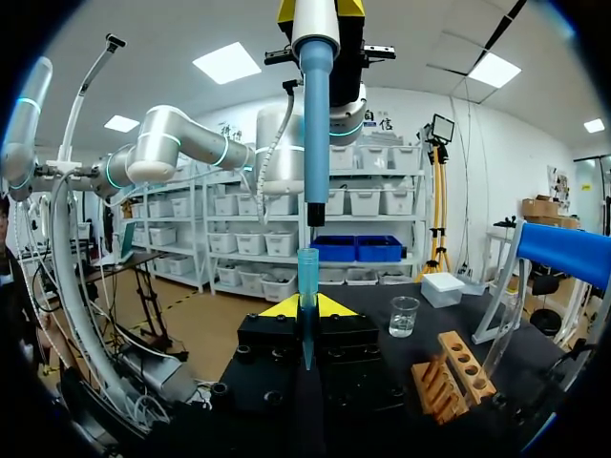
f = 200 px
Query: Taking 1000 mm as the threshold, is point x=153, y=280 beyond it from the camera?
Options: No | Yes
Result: Yes
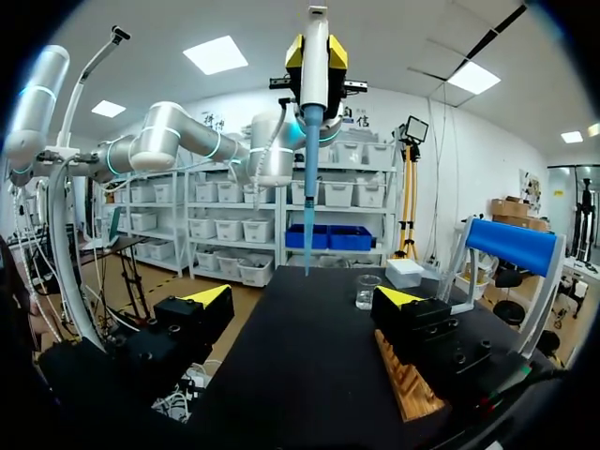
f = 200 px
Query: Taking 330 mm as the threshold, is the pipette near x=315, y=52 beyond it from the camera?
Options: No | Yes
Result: No
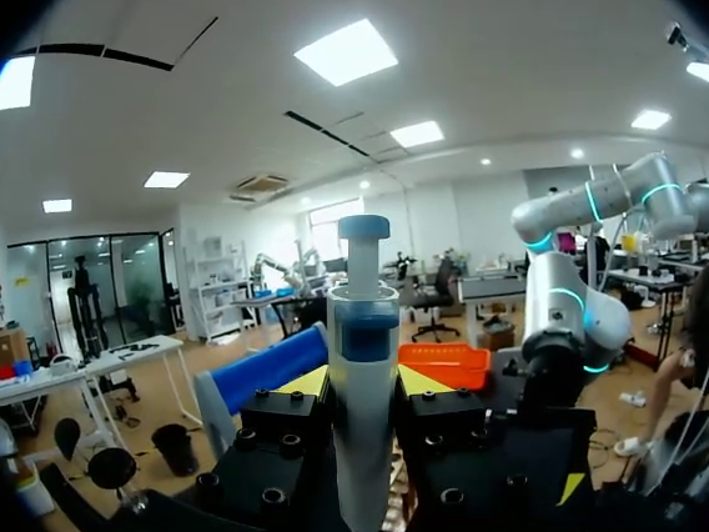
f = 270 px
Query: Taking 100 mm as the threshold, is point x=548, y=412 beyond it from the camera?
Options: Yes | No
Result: Yes
